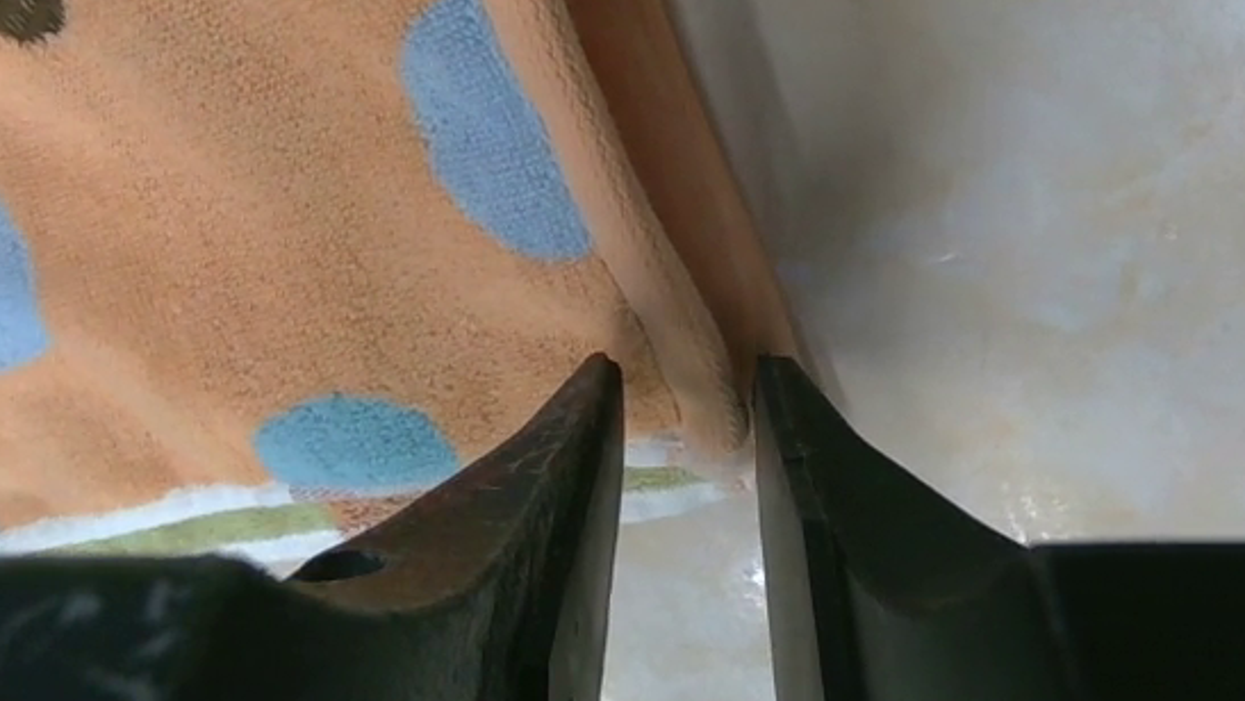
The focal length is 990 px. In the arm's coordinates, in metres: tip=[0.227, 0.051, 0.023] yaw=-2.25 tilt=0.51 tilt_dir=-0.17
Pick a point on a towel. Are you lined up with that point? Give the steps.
Towel: at (240, 162)
Spot straight below the gripper: (694, 372)
Offset right in the picture ≈ -0.075 m
Offset up in the picture ≈ 0.027 m
Picture right, in the arm's axes = (cos(yaw), sin(yaw)) = (cos(-2.25), sin(-2.25)) = (-0.628, -0.778)
Picture up, in the arm's axes = (-sin(yaw), cos(yaw)) = (0.778, -0.628)
Move = offset right · picture right + offset up · picture up = -0.075 · (-0.628, -0.778) + 0.027 · (0.778, -0.628) = (0.068, 0.041) m
Target = tip + move = (0.227, 0.051) + (0.068, 0.041) = (0.295, 0.092) m
Distance to move = √(0.068² + 0.041²) = 0.079 m
Lined up (within 0.02 m)? 0.079 ≥ 0.02, so no
